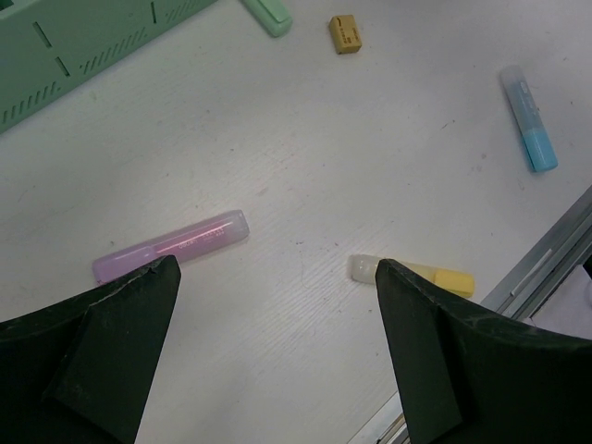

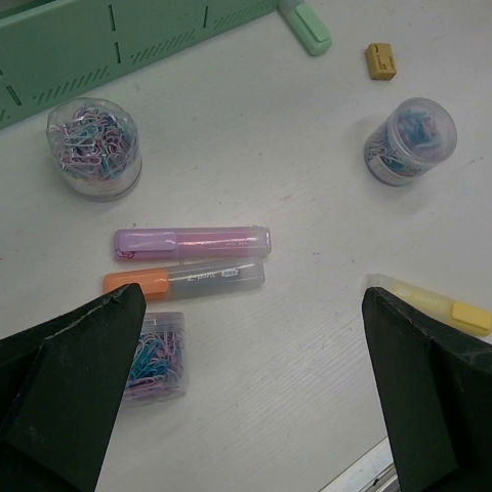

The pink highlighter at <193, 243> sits 30.1 centimeters from the camera.
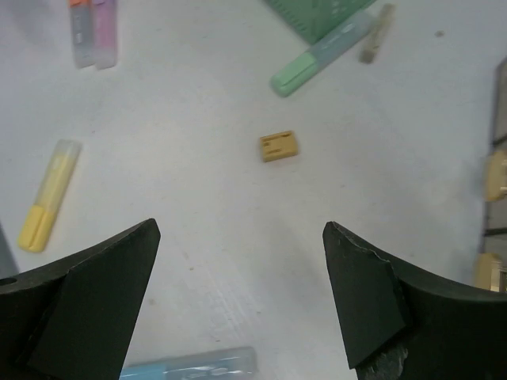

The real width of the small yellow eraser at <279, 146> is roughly 2.4 centimeters.
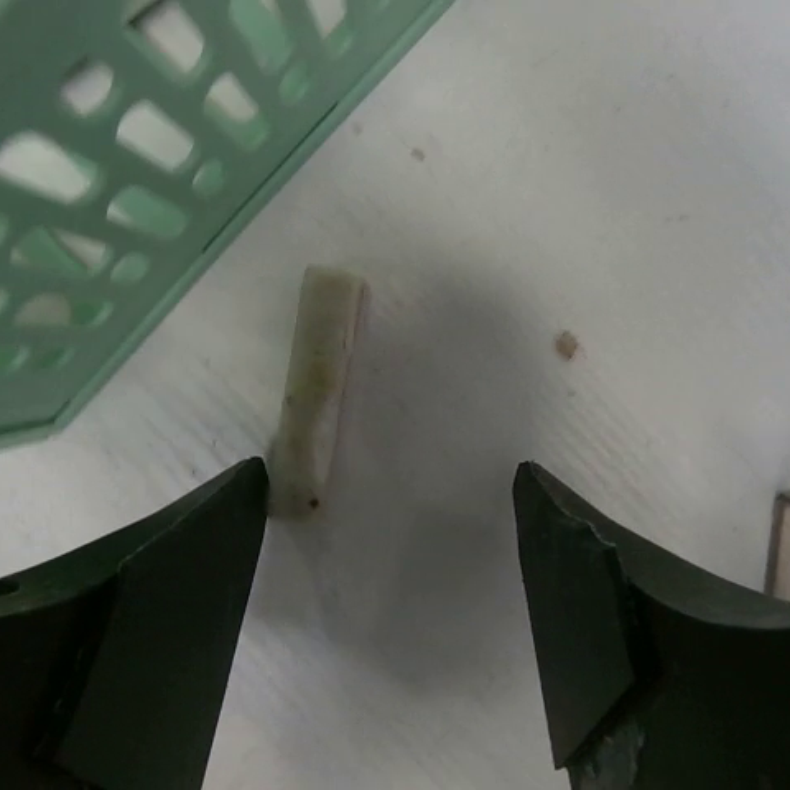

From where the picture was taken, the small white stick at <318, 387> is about 13.8 centimeters away.
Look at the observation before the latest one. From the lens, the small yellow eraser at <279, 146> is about 28.7 centimeters away.
